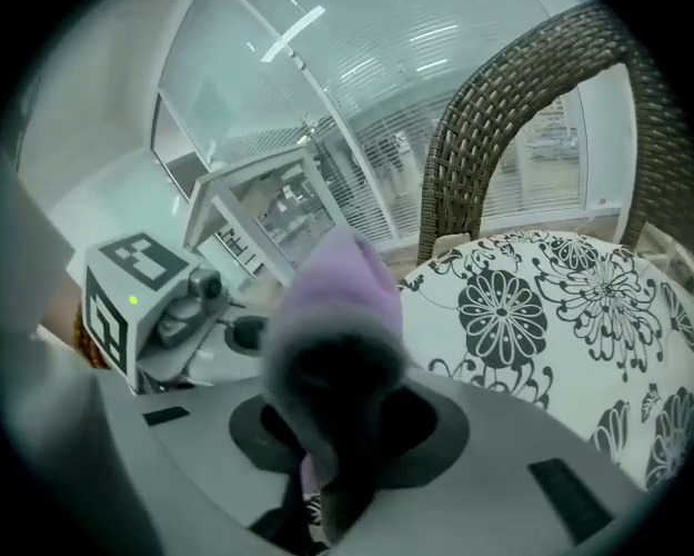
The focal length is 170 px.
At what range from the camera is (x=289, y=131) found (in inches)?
29.07

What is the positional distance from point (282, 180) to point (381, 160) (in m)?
0.551

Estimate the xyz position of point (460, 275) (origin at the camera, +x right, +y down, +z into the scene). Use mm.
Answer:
(107, -3, 140)

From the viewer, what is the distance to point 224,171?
1.339 ft

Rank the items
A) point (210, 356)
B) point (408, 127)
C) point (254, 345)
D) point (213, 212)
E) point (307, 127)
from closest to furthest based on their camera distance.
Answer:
1. point (210, 356)
2. point (254, 345)
3. point (213, 212)
4. point (408, 127)
5. point (307, 127)

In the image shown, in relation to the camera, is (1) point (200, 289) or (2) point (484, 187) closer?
(1) point (200, 289)

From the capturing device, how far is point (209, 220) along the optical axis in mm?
576

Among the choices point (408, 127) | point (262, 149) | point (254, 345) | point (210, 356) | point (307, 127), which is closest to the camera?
point (210, 356)

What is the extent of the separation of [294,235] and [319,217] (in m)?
0.298

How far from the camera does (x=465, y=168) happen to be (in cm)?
14.1

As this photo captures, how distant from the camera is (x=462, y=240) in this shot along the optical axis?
0.567 feet

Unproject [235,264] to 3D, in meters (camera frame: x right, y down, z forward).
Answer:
(-1.441, -0.183, 1.950)

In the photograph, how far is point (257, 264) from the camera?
7.169 ft

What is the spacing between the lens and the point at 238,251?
2.006m

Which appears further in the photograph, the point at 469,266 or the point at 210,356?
the point at 469,266

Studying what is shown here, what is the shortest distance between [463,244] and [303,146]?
0.908 metres

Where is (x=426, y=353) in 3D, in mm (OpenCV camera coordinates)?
(59, 55, 111)

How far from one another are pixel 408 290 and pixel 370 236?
92.3 centimetres

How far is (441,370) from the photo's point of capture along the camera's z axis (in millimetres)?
98

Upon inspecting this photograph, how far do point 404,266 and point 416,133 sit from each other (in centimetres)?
64.7

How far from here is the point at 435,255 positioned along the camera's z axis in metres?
0.176

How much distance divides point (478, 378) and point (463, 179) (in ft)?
0.623

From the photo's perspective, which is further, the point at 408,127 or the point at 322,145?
the point at 322,145
